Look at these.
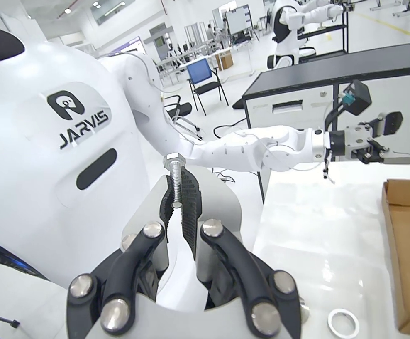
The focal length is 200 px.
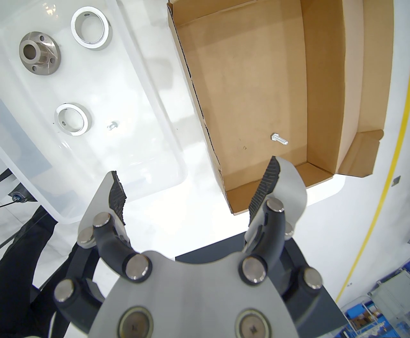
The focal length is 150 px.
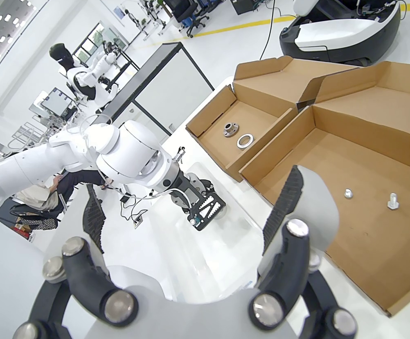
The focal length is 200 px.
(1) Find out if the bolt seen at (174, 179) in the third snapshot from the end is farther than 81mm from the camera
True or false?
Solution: true
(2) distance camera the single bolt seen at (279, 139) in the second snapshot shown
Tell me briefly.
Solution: It's about 297mm away.
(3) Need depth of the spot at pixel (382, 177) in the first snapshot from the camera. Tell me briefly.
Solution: Maybe 543mm.
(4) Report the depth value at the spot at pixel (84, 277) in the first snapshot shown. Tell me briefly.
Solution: Close to 66mm.
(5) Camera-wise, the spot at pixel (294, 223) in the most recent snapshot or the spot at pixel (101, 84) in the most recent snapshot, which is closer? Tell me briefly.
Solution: It's the spot at pixel (294, 223) in the most recent snapshot.
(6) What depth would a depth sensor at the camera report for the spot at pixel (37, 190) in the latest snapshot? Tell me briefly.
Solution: It's roughly 2142mm from the lens.
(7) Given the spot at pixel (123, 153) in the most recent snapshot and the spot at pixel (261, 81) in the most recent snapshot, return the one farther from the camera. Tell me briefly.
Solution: That's the spot at pixel (261, 81) in the most recent snapshot.
